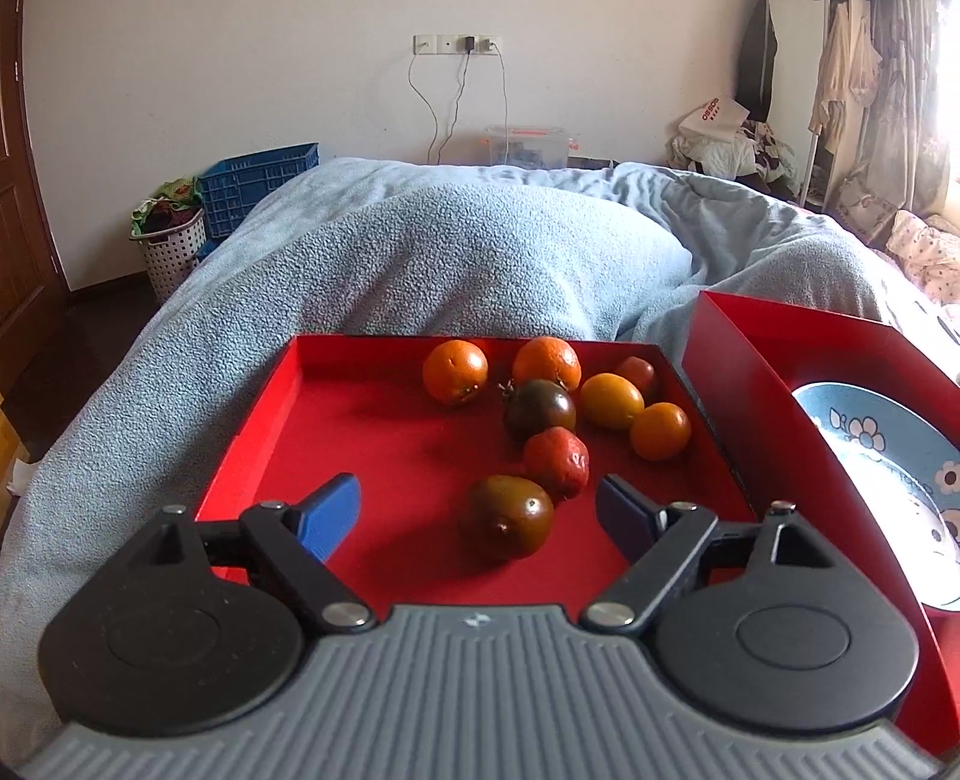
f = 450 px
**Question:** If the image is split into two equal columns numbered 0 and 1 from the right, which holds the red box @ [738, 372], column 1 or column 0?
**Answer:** Column 0

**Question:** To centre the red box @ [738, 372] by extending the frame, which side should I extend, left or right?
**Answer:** Right

